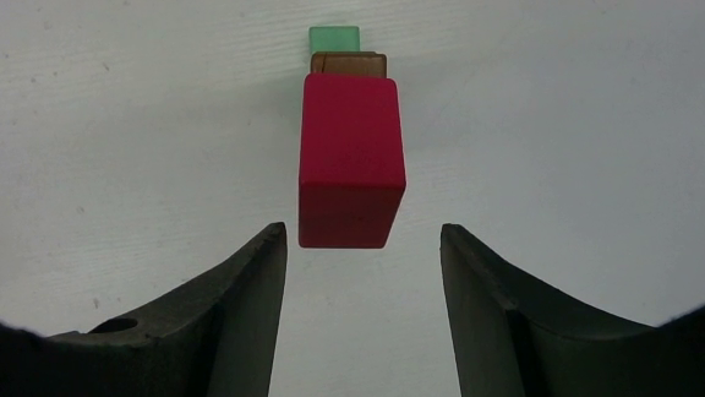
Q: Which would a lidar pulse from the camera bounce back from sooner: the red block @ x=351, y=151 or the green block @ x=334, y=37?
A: the red block
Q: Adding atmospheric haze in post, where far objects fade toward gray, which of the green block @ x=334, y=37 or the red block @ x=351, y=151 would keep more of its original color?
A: the red block
